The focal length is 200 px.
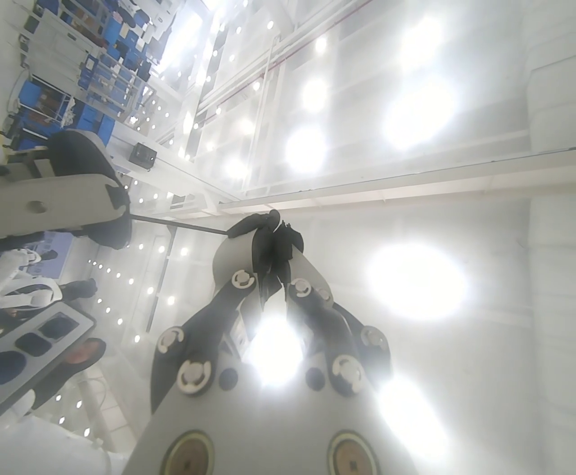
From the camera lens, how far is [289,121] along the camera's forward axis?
3483mm

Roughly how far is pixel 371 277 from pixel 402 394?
100.1cm

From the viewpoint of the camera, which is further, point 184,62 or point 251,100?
point 184,62

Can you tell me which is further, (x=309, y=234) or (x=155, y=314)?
(x=155, y=314)

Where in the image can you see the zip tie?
(180, 224)

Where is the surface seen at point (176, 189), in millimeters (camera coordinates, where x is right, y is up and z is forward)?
(-1657, 768, 3307)

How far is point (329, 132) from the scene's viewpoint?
2.953 meters

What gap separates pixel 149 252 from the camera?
5302 mm

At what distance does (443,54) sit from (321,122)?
4.758 ft

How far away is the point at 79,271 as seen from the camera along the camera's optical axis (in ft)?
19.349

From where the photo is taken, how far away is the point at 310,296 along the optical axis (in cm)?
9.4

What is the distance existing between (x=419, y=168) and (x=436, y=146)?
280mm

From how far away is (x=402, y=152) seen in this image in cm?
217.2

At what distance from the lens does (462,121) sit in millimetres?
1915

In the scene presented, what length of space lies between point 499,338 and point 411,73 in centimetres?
278.7

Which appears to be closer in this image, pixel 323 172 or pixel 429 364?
pixel 429 364

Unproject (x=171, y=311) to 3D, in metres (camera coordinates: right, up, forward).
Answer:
(-2.254, -1.613, 4.291)

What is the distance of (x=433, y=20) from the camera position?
2.237 metres
